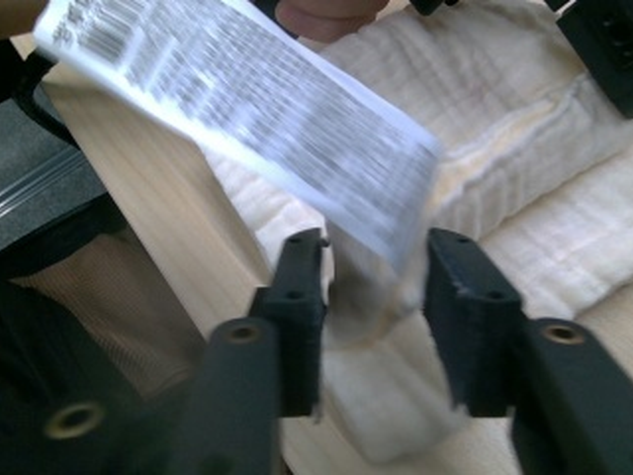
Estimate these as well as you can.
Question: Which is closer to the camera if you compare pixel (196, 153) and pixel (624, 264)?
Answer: I'd say pixel (624, 264).

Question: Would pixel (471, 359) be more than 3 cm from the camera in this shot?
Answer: Yes.

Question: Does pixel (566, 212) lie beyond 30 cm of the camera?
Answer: No.

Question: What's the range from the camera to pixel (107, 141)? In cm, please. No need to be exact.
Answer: I'd estimate 21 cm.

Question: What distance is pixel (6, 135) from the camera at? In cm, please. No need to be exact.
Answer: Looks like 140 cm.

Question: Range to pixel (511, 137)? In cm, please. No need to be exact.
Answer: Estimated at 13 cm.

